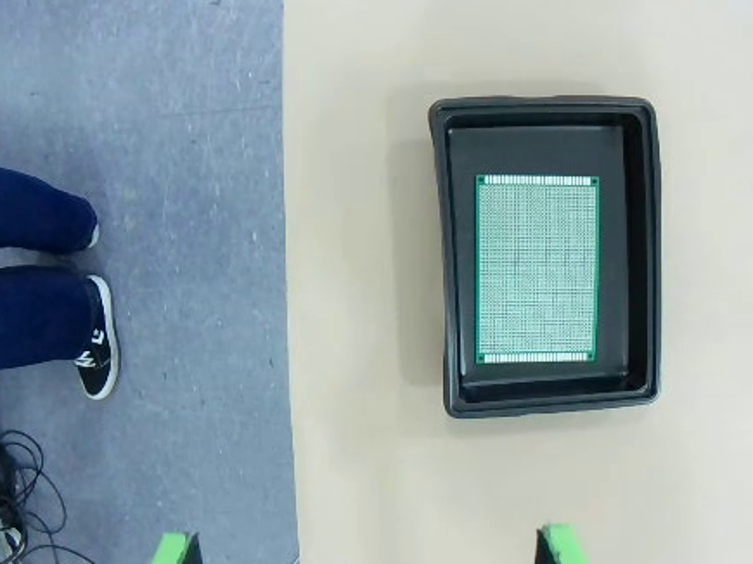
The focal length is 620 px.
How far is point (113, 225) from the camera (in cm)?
127.4
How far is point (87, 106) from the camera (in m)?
1.22
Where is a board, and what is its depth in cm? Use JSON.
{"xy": [537, 265], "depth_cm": 38.3}
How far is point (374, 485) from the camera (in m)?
0.42
